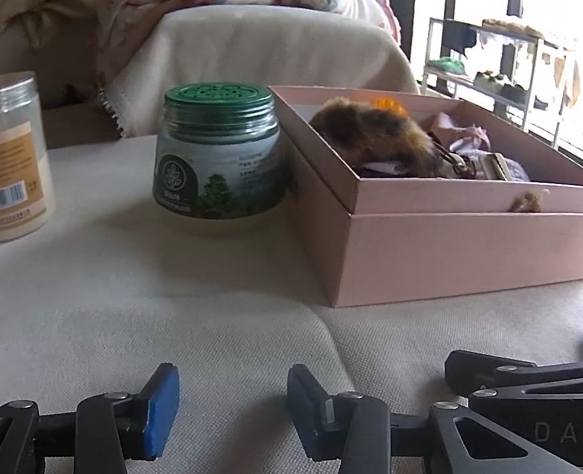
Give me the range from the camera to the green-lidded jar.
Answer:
Maybe 23.3 cm.
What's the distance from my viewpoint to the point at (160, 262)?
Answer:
It's 23.3 cm away.
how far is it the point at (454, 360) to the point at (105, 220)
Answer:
Just about 22.5 cm.
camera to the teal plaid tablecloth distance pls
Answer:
I don't see the teal plaid tablecloth anywhere in the frame.
